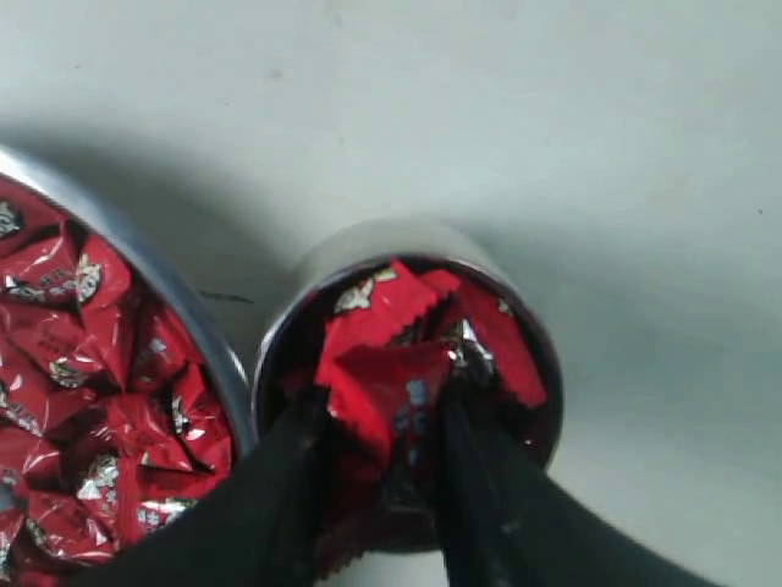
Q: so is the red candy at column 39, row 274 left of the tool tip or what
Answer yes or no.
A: yes
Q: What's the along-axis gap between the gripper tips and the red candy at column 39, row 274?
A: 6.6cm
